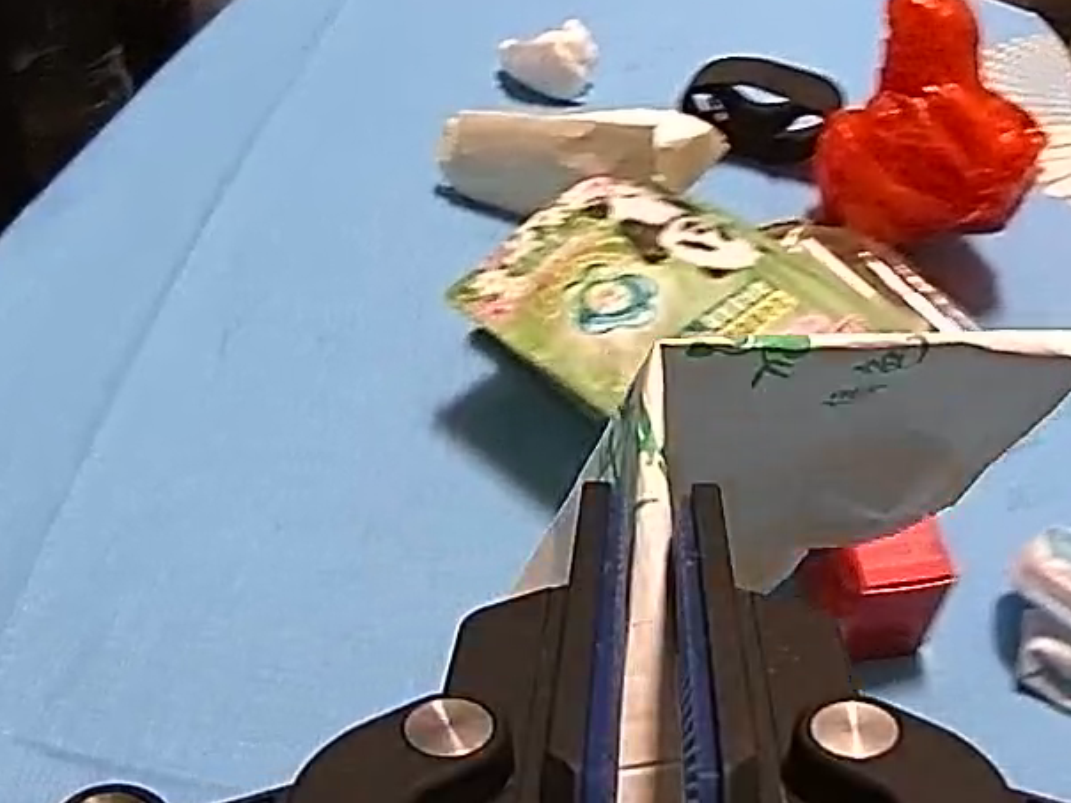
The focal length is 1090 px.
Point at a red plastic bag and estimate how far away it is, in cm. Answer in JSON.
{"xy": [933, 155], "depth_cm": 36.7}
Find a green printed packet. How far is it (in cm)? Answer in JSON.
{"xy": [617, 266], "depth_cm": 30.9}
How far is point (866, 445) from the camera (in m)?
0.16
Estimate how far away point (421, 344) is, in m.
0.34
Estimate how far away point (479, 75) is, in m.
0.50
